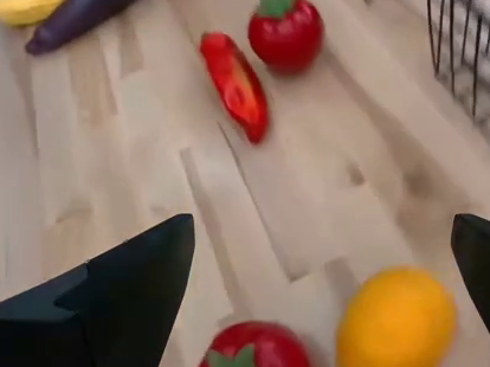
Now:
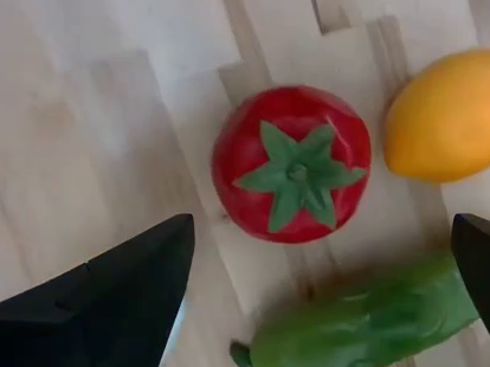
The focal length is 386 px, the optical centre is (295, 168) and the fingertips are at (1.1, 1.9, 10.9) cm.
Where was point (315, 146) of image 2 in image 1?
[245, 363]
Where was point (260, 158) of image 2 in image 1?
out of view
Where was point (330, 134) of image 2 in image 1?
[252, 353]
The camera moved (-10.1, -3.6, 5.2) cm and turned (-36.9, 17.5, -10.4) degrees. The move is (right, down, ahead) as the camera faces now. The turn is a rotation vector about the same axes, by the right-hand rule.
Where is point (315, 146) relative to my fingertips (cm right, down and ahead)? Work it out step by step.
In image 1: (245, 363)
Lens distortion: small
With the camera's turn undone = (245, 363) rotated by (36.9, -17.5, 10.4) degrees = (111, 80)
Parallax in x = 111 − 315 = -204 px
Pixels from centre = 111 − 295 = -184 px
Depth = (focal length × move right − pixels from centre × move ahead) / parallax = (386 × (-10.1) − (-184) × 5.2) / (-204) = (-3898.6 − (-956.8)) / (-204) = -2941.8 / (-204) = 14.4 cm
Right of the camera = (x − centre x) × depth / focal length = (315 − 295) × 14.4 / 386 = 0.7 cm
Down from the camera = (y − centre y) × depth / focal length = (146 − 168) × 14.4 / 386 = -0.8 cm
Offset = (right, down, depth) − fingertips = (0.7, -0.8, 14.4) − (1.1, 1.9, 10.9) = (-0.4, -2.7, 3.5) cm
Between the fingers? no
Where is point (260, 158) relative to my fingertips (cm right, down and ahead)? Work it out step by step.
In image 1: out of view, so can't triangulate
Depth ≈ 14.4 cm
Right of the camera = (x − centre x) × depth / focal length = (260 − 295) × 14.4 / 386 = -1.3 cm
Down from the camera = (y − centre y) × depth / focal length = (158 − 168) × 14.4 / 386 = -0.4 cm
Offset = (right, down, depth) − fingertips = (-1.3, -0.4, 14.4) − (1.1, 1.9, 10.9) = (-2.4, -2.3, 3.5) cm
Between the fingers? no
